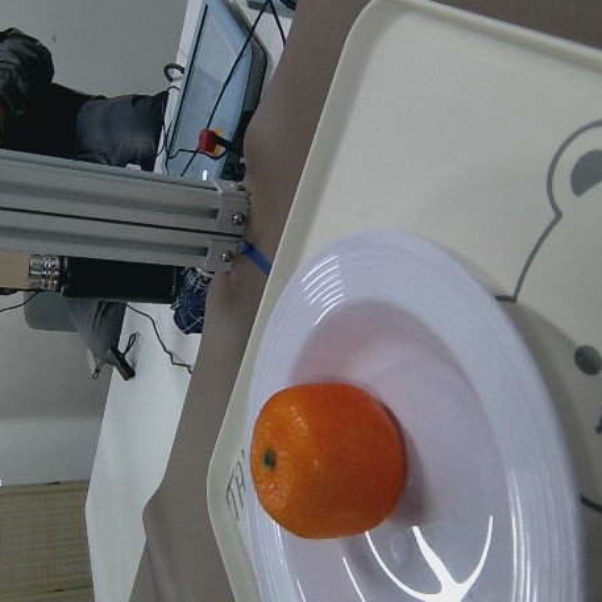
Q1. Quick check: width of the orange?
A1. Approximately 0.070 metres.

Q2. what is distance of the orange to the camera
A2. I'd say 0.254 metres.

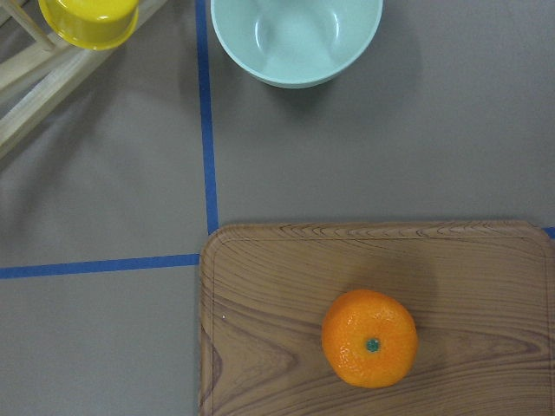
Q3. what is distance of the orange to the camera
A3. I'd say 0.286 metres.

